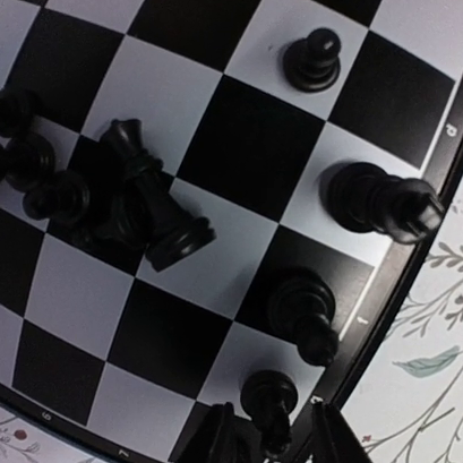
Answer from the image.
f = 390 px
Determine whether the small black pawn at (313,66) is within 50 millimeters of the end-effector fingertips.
no

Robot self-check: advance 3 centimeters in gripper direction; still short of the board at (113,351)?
no

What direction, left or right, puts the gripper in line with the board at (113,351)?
left

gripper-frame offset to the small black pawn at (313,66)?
right 10 millimeters / up 84 millimeters / forward 38 millimeters

